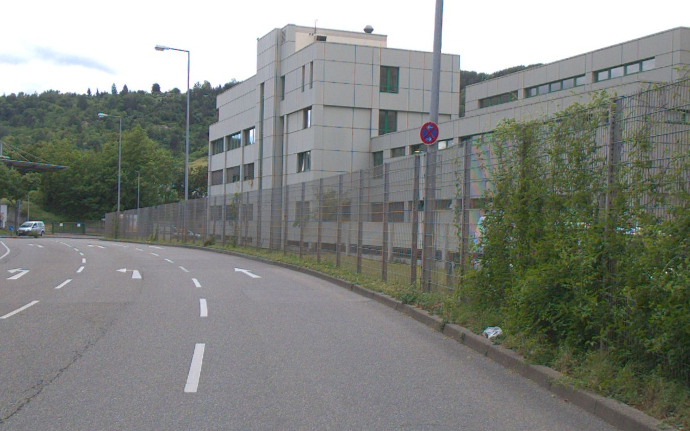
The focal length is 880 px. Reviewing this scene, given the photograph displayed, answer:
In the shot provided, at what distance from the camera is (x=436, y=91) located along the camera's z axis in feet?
250

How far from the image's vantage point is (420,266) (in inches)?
663

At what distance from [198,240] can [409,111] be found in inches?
1211

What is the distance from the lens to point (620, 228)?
850 centimetres

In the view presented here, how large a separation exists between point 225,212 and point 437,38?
1114 inches

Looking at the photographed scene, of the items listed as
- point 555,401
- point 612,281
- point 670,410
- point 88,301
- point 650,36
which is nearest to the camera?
point 670,410

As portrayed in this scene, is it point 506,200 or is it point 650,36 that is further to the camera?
point 650,36

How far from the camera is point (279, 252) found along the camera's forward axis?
106 feet

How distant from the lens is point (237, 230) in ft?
134

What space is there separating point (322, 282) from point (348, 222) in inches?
79.3

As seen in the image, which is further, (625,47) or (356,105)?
(356,105)

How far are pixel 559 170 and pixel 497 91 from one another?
56246 mm

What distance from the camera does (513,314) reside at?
10269 millimetres

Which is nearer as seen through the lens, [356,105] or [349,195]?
[349,195]

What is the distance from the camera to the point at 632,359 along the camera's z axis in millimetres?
8146

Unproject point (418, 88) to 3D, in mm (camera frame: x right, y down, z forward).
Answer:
(6259, -10368, 75601)

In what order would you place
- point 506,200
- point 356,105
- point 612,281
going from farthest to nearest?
point 356,105, point 506,200, point 612,281

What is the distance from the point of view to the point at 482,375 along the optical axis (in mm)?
8873

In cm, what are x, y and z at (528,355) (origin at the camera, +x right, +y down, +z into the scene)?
(193, 141, 937)

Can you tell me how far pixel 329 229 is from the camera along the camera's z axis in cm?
2549

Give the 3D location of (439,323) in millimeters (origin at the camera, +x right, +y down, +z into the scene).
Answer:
(1338, 1473, 12619)

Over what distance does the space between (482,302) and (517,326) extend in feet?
8.12

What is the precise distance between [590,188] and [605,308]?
1289 mm
